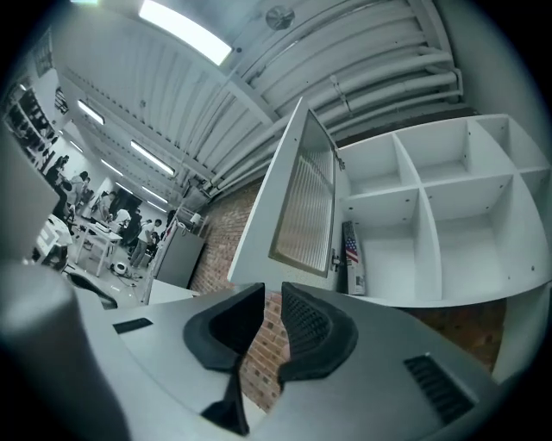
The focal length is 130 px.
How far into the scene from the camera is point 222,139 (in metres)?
1.802

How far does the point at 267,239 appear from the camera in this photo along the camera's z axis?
19.1cm

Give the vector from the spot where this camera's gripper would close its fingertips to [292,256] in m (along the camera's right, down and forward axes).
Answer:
(0.039, 0.015, 0.119)

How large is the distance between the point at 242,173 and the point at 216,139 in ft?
2.523

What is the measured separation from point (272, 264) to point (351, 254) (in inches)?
12.31

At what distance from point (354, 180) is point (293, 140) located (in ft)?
1.922

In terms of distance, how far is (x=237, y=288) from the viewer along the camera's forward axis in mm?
94

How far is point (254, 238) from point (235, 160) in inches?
67.87

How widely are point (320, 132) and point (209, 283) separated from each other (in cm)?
172.8

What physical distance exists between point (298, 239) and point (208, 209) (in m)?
3.305

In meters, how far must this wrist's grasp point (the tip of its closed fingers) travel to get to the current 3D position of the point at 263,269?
0.076

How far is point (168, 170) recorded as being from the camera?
215.5 cm

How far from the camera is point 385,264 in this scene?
16.24 inches

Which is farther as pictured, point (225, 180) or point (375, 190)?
point (225, 180)

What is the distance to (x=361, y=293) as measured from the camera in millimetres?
321

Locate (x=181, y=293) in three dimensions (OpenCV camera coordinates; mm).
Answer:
(-1036, 839, 1149)

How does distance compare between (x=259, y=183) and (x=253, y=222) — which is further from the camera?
(x=259, y=183)

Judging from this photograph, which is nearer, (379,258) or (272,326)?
(379,258)

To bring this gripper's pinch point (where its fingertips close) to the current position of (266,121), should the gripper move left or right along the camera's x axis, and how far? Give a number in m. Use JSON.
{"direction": "left", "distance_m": 0.090}

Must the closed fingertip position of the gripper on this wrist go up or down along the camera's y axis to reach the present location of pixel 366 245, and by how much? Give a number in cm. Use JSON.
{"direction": "down", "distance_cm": 7.0}

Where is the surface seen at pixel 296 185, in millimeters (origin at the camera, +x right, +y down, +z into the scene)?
(43, -66, 260)

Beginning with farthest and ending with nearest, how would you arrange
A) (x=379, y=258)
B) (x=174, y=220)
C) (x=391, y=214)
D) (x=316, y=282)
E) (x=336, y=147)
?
(x=174, y=220) > (x=336, y=147) > (x=379, y=258) > (x=391, y=214) > (x=316, y=282)

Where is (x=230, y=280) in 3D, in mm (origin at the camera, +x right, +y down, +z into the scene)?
(-53, 75, 144)

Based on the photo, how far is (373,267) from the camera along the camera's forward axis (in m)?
0.436

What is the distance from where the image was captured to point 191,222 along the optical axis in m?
2.081

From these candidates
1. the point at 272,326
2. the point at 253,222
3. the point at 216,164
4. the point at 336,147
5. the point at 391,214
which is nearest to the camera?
the point at 253,222

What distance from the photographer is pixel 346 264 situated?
41.2 cm
